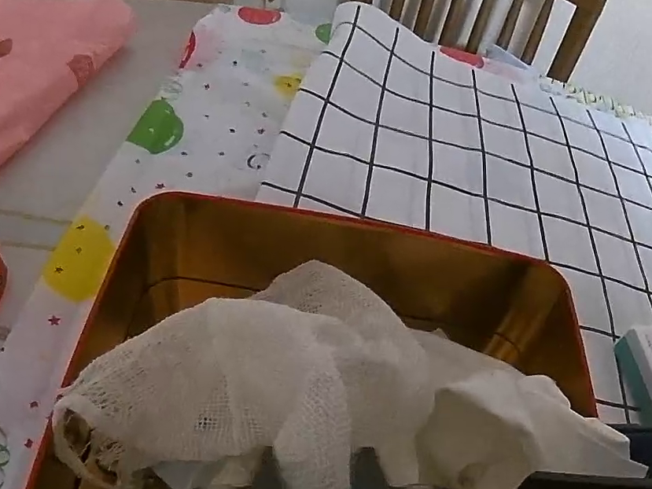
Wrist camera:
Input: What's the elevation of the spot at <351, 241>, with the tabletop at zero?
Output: 2.0 inches.
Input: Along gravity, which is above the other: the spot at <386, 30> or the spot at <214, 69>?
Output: The spot at <386, 30>.
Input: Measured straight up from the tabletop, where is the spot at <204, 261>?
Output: 1.2 inches.
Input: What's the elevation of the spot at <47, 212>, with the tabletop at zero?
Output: 0.0 inches.
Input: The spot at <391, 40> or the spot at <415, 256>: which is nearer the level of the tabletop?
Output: The spot at <391, 40>.
